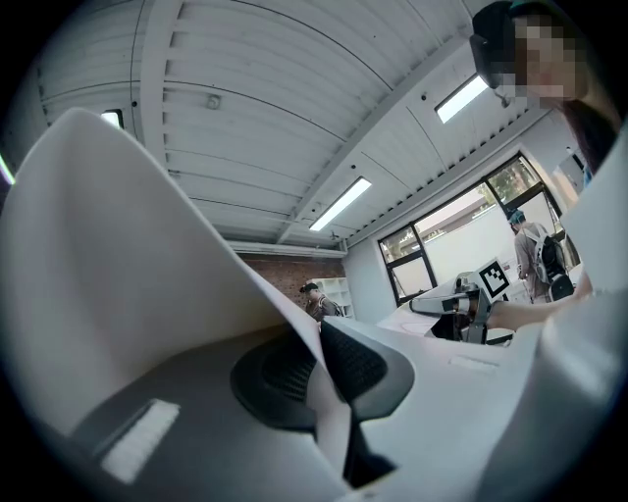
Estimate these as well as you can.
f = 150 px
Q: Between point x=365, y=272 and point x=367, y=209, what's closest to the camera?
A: point x=367, y=209
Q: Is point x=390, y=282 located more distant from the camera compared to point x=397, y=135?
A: yes
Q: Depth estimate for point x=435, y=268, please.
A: 7.7 ft
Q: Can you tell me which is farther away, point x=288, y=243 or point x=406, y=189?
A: point x=288, y=243
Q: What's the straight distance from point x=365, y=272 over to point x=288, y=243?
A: 6.5 ft
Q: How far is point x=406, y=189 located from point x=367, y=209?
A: 2.6 ft
